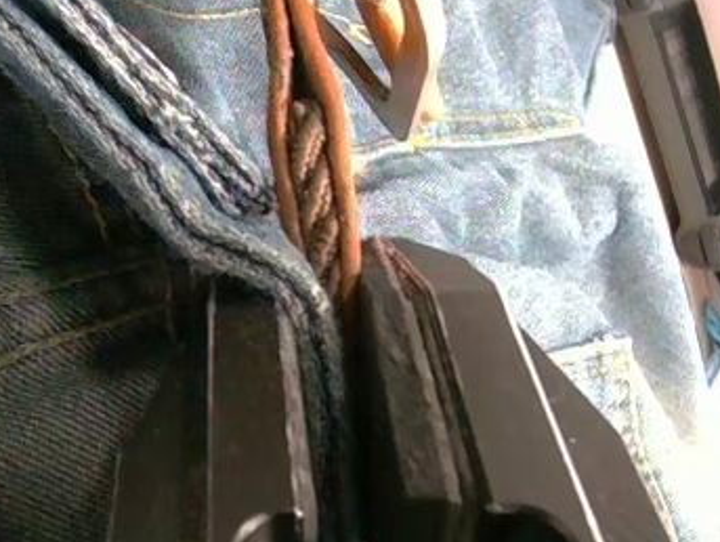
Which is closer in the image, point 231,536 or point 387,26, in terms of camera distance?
point 231,536

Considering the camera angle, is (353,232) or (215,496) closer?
(215,496)

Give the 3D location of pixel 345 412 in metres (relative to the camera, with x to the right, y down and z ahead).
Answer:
(-0.001, 0.013, 0.075)

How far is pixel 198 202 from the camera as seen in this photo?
0.082 m

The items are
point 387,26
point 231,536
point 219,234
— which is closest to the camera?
point 231,536

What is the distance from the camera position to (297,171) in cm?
8.8

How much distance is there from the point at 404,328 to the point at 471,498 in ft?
0.059

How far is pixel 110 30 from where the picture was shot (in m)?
0.084

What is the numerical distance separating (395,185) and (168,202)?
7.0 centimetres

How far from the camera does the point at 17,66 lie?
0.079 metres

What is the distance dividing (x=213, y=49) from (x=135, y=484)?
0.087m

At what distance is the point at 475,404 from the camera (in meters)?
0.067

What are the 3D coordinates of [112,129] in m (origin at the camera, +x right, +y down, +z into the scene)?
(-0.025, -0.014, 0.080)

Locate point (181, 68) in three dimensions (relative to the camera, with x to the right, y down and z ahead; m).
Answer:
(-0.027, -0.031, 0.124)

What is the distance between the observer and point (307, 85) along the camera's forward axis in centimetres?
9.2

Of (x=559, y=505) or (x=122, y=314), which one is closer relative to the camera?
(x=559, y=505)

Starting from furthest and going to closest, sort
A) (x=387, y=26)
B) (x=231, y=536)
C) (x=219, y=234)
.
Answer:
(x=387, y=26)
(x=219, y=234)
(x=231, y=536)

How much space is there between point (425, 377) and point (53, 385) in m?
0.044

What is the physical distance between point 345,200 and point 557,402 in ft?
0.096

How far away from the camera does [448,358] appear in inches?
2.80

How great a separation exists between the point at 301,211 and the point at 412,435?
0.031 metres

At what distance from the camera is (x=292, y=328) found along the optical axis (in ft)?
0.251

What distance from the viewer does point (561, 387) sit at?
2.85 inches
